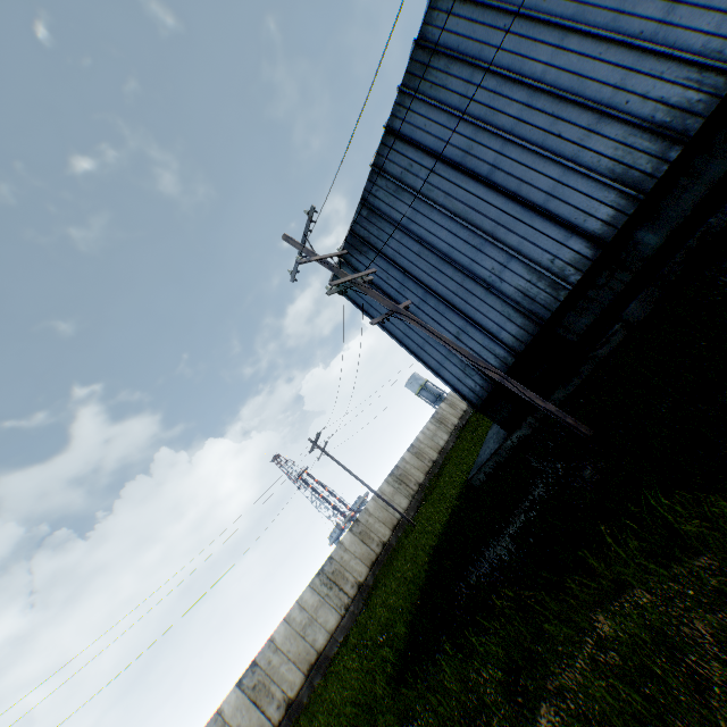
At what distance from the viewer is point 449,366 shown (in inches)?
603

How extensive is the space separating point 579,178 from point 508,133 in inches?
112

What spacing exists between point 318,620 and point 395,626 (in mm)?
12251

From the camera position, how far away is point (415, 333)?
633 inches

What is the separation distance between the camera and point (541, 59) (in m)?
10.9

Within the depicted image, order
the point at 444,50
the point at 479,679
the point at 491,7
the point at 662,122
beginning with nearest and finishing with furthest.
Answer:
the point at 479,679 < the point at 662,122 < the point at 491,7 < the point at 444,50

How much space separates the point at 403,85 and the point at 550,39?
5231mm

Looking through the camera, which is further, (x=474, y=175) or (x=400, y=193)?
(x=400, y=193)

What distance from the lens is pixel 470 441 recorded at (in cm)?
2664

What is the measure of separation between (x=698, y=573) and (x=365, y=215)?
1585 cm

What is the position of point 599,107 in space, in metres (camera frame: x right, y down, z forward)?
(6.59, -7.16, 10.16)

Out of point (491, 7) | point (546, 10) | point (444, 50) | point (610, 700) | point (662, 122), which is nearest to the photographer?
point (610, 700)

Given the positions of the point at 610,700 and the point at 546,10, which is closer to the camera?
the point at 610,700

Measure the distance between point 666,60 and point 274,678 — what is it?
29.4 m

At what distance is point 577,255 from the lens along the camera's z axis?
11.4 metres

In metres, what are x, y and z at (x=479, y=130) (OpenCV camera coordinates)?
(3.99, -8.00, 12.46)

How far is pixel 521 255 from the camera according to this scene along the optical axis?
12453 mm

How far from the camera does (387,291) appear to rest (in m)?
16.6

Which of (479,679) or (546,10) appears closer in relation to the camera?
(479,679)

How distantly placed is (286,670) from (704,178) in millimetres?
27288

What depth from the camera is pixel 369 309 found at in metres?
17.5

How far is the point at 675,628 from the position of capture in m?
3.51

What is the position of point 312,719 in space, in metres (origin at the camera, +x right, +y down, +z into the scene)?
(-2.10, 14.80, 15.11)
